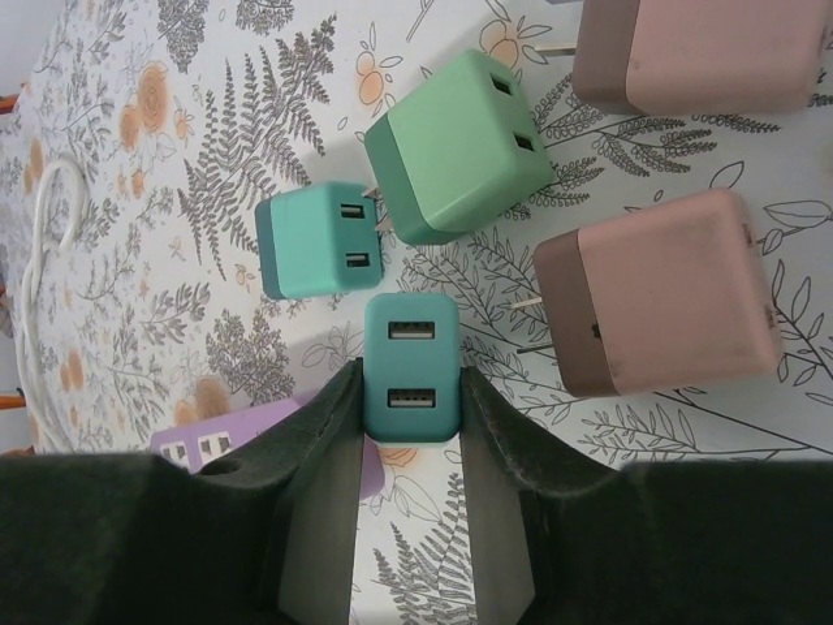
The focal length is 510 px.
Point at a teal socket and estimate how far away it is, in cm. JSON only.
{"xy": [316, 231], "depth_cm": 18.4}
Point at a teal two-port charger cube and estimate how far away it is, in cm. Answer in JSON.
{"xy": [458, 155], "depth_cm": 14.0}
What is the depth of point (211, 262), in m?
0.287
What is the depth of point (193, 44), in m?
0.275
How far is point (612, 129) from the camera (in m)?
0.138
